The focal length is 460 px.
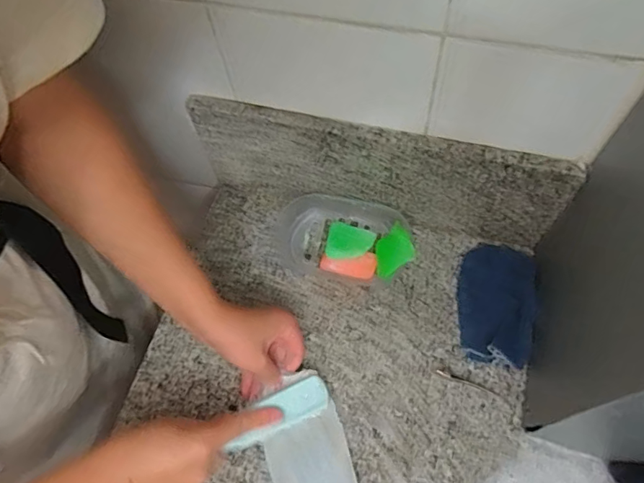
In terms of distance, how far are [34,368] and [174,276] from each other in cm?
12.7

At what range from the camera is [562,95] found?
0.365 m

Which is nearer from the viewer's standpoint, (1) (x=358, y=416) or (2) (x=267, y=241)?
(1) (x=358, y=416)

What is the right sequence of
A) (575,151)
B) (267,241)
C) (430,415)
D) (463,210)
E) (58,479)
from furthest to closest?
(267,241) > (463,210) > (430,415) > (575,151) > (58,479)

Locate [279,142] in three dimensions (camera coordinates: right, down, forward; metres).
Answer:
(-0.046, -0.108, 0.504)

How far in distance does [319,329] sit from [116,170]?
0.272 meters

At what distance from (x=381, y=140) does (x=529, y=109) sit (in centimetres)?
14.0

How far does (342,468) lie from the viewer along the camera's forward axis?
0.456m

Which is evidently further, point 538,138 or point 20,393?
point 538,138

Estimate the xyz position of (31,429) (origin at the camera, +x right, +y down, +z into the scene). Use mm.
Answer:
(-253, 164, 418)

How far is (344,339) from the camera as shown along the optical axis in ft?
1.714

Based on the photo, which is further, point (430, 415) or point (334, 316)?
point (334, 316)

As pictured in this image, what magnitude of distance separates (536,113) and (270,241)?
33.5 cm

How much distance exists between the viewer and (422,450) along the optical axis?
1.517ft

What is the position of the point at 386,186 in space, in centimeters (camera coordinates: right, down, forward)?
(7.5, -6.3, 52.7)

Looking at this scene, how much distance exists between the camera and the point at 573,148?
1.366 ft

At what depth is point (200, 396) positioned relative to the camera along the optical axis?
0.502 m

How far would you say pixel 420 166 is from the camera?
0.478m

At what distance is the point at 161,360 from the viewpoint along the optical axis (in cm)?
52.2

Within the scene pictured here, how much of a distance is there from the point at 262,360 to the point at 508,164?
1.006 ft

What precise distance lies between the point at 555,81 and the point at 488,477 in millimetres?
373

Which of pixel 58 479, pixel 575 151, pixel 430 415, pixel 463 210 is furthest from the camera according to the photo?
pixel 463 210

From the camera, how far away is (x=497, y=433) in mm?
466
